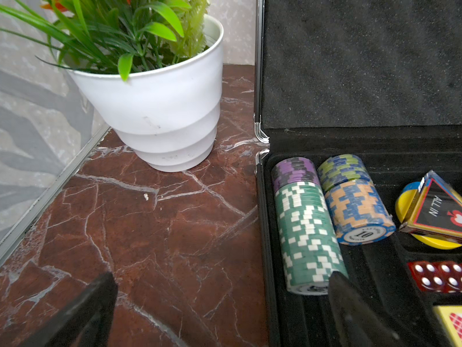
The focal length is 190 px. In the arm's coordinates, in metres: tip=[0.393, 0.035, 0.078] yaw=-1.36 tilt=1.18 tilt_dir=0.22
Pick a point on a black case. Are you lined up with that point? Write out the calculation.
Black case: at (384, 80)
Where the gripper would land if lowered vertically: (234, 306)
Offset right in the image ≈ 0.141 m
Offset up in the image ≈ 0.151 m
Image right, in the arm's axes = (cos(yaw), sin(yaw)) = (cos(-1.36), sin(-1.36)) = (0.209, -0.978)
Image up, in the arm's axes = (-sin(yaw), cos(yaw)) = (0.978, 0.209)
Move = offset right × image right + offset up × image up = 0.141 × (0.209, -0.978) + 0.151 × (0.978, 0.209) = (0.177, -0.106) m
Target = tip + move = (0.393, 0.035) + (0.177, -0.106) = (0.570, -0.071) m
Distance to move = √(0.177² + (-0.106)²) = 0.206 m
Lined up (within 0.02 m)? 0.206 ≥ 0.02, so no
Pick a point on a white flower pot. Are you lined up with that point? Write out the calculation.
White flower pot: at (160, 110)
Where the gripper would land if lowered vertically: (234, 306)
Offset right in the image ≈ -0.051 m
Offset up in the image ≈ 0.102 m
Image right, in the arm's axes = (cos(yaw), sin(yaw)) = (cos(-1.36), sin(-1.36)) = (0.209, -0.978)
Image up, in the arm's axes = (-sin(yaw), cos(yaw)) = (0.978, 0.209)
Move = offset right × image right + offset up × image up = -0.051 × (0.209, -0.978) + 0.102 × (0.978, 0.209) = (0.089, 0.071) m
Target = tip + move = (0.393, 0.035) + (0.089, 0.071) = (0.482, 0.106) m
Distance to move = √(0.089² + 0.071²) = 0.114 m
Lined up (within 0.02 m)? 0.114 ≥ 0.02, so no
